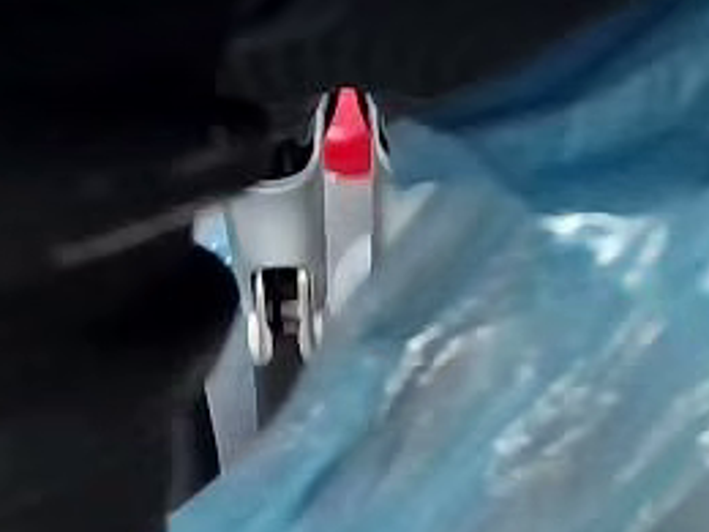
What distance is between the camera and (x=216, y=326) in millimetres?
64

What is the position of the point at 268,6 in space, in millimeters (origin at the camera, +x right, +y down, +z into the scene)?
(-6, -18, 62)

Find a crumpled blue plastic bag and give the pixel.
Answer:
[688, 375]

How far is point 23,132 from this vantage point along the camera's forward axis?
0.05 metres

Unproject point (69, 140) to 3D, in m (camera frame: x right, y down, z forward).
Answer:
(-0.017, -0.007, 0.051)

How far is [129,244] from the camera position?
0.06m

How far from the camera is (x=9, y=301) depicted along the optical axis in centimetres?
5.2

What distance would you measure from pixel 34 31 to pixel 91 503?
0.103 ft

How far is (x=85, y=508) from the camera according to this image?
0.06 metres

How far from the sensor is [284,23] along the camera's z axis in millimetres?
65

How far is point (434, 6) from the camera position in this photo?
68mm

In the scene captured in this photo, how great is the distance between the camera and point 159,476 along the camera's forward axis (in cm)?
6.3
